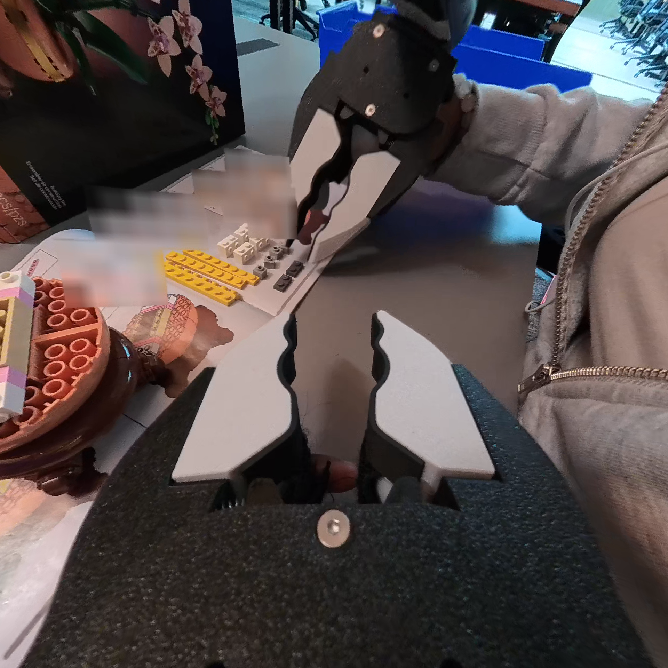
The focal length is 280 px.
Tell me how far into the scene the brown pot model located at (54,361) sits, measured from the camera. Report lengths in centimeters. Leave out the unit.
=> 10.9
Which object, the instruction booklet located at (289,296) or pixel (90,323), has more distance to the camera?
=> instruction booklet located at (289,296)
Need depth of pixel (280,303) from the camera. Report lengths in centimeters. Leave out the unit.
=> 20.8
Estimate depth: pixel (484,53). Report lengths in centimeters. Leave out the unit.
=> 27.5
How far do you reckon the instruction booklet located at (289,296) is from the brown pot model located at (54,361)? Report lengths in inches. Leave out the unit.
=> 5.3
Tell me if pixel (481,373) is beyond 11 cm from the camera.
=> Yes.
